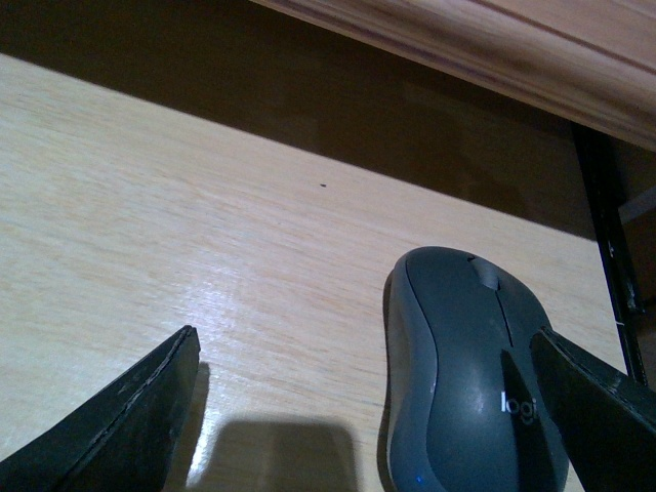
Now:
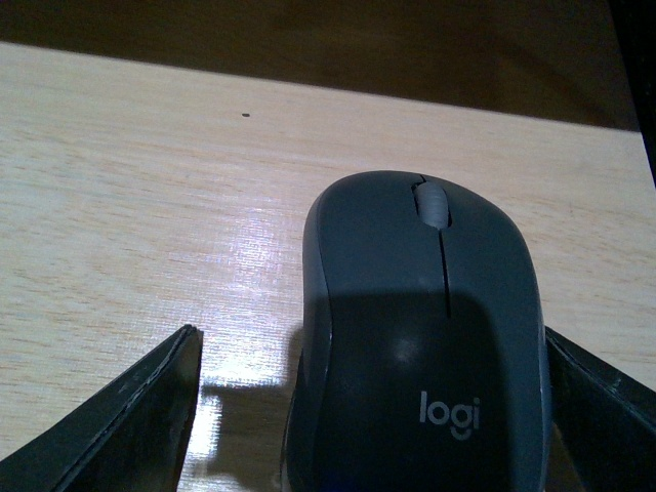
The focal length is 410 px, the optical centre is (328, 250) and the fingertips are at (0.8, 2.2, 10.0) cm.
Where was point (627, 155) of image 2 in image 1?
[588, 257]
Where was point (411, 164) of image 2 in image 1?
[440, 240]
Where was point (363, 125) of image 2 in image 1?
[405, 207]
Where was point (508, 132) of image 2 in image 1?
[507, 228]
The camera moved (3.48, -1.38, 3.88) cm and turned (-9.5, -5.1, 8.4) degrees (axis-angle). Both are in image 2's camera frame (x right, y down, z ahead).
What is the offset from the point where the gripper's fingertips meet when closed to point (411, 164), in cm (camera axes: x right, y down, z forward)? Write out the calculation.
Match in image 1: (440, 240)
Lens distortion: small
With the camera's turn undone = (440, 240) rotated by (9.5, 5.1, -8.4) degrees = (475, 150)
Disparity in x = 475 − 411 = 64 px
Pixels from centre = 475 − 328 = 147 px
Depth = (focal length × move right − pixels from centre × move ahead) ÷ disparity = (410 × 3.48 − 147 × 3.88) ÷ 64 = (1426.8 − 570.36) ÷ 64 = 856.44 ÷ 64 = 13.4 cm
Right of the camera = (x − centre x) × depth ÷ focal length = (411 − 328) × 13.4 ÷ 410 = 2.7 cm
Down from the camera = (y − centre y) × depth ÷ focal length = (164 − 250) × 13.4 ÷ 410 = -2.8 cm
Offset = (right, down, depth) − fingertips = (2.7, -2.8, 13.4) − (0.8, 2.2, 10.0) = (1.9, -5.0, 3.4) cm
Would the fingertips close on that exact spot? no
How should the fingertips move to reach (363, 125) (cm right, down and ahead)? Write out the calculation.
Match in image 1: (405, 207)
Lens distortion: small
With the camera's turn undone = (405, 207) rotated by (9.5, 5.1, -8.4) degrees = (434, 121)
Disparity in x = 434 − 363 = 71 px
Pixels from centre = 434 − 328 = 106 px
Depth = (focal length × move right − pixels from centre × move ahead) ÷ disparity = (410 × 3.48 − 106 × 3.88) ÷ 71 = (1426.8 − 411.28) ÷ 71 = 1015.52 ÷ 71 = 14.3 cm
Right of the camera = (x − centre x) × depth ÷ focal length = (363 − 328) × 14.3 ÷ 410 = 1.2 cm
Down from the camera = (y − centre y) × depth ÷ focal length = (125 − 250) × 14.3 ÷ 410 = -4.4 cm
Offset = (right, down, depth) − fingertips = (1.2, -4.4, 14.3) − (0.8, 2.2, 10.0) = (0.4, -6.6, 4.3) cm
Would the fingertips close on that exact spot? no
